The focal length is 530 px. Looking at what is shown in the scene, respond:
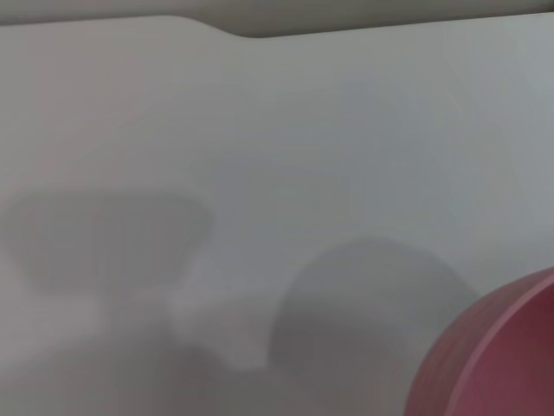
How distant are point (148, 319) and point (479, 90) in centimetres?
29.0

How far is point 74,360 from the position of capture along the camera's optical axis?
10.22 inches

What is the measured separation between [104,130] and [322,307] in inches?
6.46

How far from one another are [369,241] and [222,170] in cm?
10.0

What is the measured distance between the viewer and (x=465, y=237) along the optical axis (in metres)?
0.344

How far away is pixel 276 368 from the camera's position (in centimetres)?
27.8

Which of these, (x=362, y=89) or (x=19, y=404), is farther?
(x=362, y=89)

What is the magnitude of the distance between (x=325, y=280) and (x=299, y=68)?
0.152 metres

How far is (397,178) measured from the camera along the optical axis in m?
0.349

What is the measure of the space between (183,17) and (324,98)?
11.3 cm

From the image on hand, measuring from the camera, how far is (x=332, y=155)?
34.4cm

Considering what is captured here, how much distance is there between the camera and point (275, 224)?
314mm

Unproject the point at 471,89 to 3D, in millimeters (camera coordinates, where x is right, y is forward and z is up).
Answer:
(148, 395, 90)

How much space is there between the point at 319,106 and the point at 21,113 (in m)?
0.185

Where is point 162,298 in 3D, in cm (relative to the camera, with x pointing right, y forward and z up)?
(-5.7, 27.9, -4.7)

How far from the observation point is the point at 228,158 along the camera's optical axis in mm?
325

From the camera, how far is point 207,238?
29.9 cm

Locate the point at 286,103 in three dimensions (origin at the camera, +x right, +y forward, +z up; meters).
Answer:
(0.010, 0.352, 0.071)

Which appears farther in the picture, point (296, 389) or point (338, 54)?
point (338, 54)

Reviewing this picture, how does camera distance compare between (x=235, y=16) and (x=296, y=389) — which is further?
(x=235, y=16)

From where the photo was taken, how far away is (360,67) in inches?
14.96
